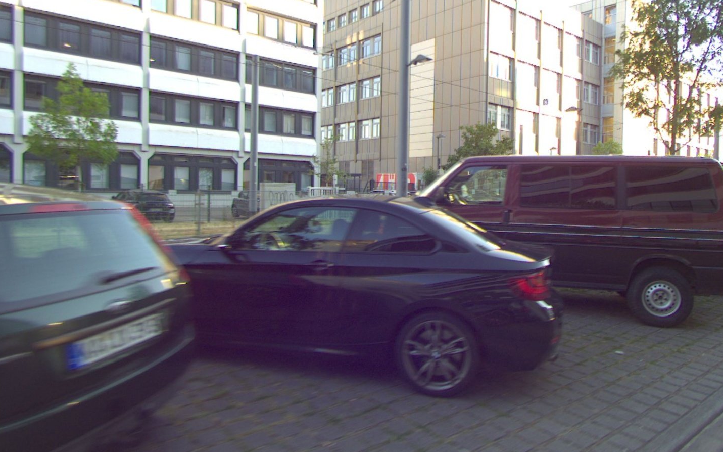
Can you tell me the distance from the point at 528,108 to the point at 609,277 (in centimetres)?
4709

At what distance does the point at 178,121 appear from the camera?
31.2 meters

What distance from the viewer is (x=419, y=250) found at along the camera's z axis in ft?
12.7

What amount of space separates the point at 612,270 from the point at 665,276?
57 cm

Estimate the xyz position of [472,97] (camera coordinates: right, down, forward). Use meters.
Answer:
(10.34, -11.52, 45.73)

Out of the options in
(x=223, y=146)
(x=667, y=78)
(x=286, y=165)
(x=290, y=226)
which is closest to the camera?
(x=290, y=226)

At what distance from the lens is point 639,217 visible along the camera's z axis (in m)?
5.73

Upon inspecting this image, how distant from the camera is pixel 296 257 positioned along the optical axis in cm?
396

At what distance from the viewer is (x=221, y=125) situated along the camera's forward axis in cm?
3737

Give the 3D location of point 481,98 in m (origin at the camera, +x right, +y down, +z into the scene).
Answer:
(11.02, -11.21, 44.87)

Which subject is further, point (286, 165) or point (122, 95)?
point (286, 165)

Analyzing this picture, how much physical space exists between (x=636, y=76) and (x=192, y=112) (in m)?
27.6

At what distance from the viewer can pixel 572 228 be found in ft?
19.4

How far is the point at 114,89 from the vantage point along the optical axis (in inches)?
1142

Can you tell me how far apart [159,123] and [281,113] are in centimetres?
833

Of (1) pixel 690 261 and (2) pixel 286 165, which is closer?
(1) pixel 690 261

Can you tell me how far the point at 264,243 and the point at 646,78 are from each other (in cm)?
889

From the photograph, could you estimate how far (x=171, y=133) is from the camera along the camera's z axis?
3063cm

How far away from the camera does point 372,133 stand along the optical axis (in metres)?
58.0

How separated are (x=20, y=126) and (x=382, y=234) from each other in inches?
1106

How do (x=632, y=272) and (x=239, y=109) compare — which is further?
(x=239, y=109)

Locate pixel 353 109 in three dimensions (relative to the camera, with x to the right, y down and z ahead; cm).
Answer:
(-94, -1358, 6027)

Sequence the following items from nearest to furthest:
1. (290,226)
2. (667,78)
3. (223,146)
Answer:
1. (290,226)
2. (667,78)
3. (223,146)
